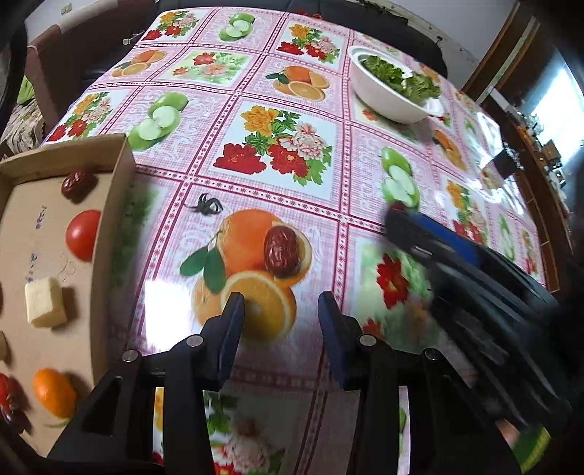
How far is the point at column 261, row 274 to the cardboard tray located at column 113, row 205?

4.2 inches

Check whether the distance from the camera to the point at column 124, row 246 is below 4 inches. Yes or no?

no

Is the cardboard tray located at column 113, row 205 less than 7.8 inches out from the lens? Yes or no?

yes

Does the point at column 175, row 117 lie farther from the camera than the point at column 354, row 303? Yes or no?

yes

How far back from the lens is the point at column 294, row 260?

5.2 inches

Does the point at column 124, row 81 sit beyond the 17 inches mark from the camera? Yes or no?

no

